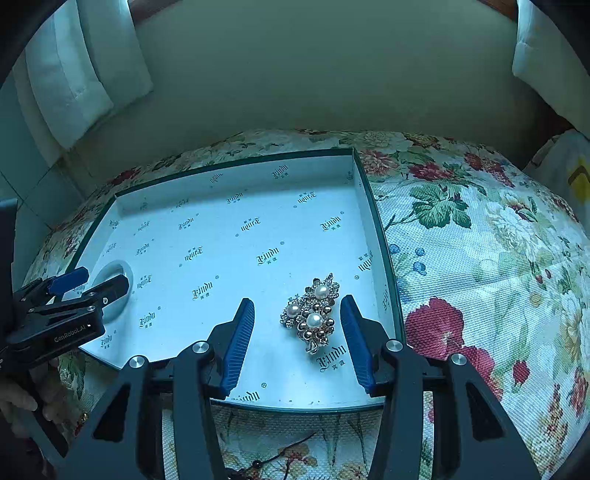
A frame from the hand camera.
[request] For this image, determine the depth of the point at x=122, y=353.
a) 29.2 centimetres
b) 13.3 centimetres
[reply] b
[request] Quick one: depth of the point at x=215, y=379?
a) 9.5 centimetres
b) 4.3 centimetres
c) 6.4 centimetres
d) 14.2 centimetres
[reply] c
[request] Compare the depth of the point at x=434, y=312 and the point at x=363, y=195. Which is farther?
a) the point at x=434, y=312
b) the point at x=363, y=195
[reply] b
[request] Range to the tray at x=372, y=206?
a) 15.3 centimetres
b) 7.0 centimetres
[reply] a
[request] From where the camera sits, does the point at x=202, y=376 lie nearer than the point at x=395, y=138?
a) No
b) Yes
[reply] b
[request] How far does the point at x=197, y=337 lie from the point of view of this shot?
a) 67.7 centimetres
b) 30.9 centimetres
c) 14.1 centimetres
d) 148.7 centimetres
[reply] c
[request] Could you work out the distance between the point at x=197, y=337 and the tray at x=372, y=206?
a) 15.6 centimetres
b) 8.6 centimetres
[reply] a
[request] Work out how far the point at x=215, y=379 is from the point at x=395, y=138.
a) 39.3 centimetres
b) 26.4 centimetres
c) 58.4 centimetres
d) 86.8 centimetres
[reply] a
